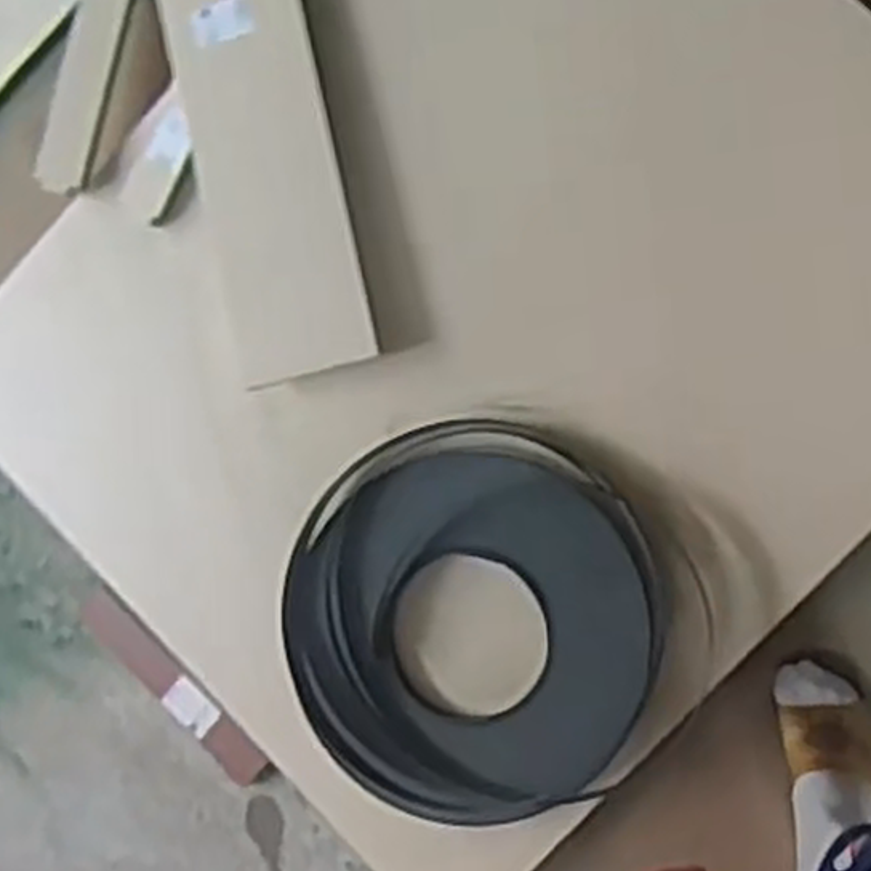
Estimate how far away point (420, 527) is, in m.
1.220
